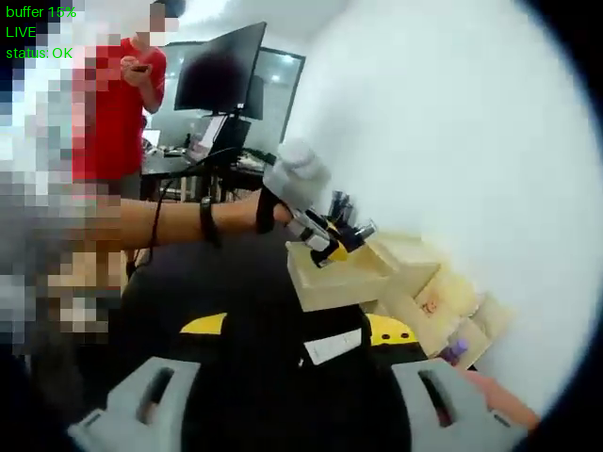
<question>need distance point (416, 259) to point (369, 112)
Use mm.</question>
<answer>around 693 mm</answer>
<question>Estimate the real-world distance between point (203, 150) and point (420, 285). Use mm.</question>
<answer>around 836 mm</answer>
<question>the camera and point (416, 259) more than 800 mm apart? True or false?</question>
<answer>false</answer>
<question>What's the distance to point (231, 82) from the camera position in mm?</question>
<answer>around 545 mm</answer>
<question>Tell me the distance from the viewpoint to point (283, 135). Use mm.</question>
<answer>around 2367 mm</answer>
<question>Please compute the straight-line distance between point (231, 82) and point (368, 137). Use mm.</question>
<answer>around 586 mm</answer>
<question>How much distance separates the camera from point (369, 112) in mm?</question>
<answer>around 731 mm</answer>
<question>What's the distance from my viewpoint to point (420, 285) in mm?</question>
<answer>around 352 mm</answer>
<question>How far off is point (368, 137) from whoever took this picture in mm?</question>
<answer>around 743 mm</answer>
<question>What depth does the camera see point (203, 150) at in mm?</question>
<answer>around 687 mm</answer>
